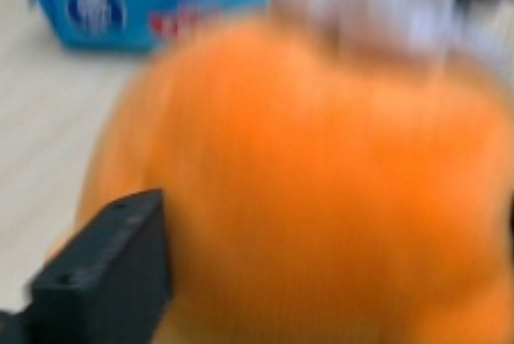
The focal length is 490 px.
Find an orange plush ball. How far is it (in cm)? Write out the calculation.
Position in the image: (337, 165)
Endpoints: (84, 190), (508, 229)
Apparent span = sqrt((508 - 84)**2 + (229 - 190)**2) = 426 px
Actual span ~ 8.1 cm
Depth = focal length * actual span / apparent span = 490 * 8.1 / 426 = 9.3 cm
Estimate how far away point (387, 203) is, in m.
0.087
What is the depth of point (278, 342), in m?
0.097
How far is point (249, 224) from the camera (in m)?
0.093
